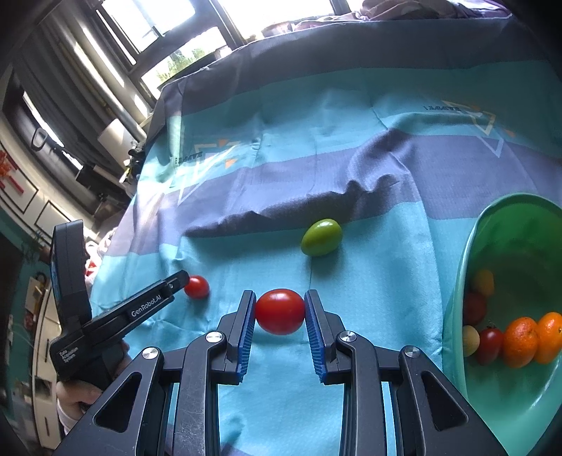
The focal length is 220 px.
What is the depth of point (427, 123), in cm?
26.1
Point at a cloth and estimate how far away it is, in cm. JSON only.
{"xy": [399, 140], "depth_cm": 25.9}
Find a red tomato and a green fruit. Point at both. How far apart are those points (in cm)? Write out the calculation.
Red tomato: pixel (280, 310), depth ≈ 10.6 cm
Green fruit: pixel (322, 238), depth ≈ 20.8 cm
Offset in the image plane ≈ 5.6 cm
Depth offset = 20.8 - 10.6 = 10.2 cm
Total distance = sqrt(offset in the image plane^2 + depth offset^2) = sqrt(5.6^2 + 10.2^2) = 11.6 cm
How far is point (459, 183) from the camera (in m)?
0.195
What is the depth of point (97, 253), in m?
0.606
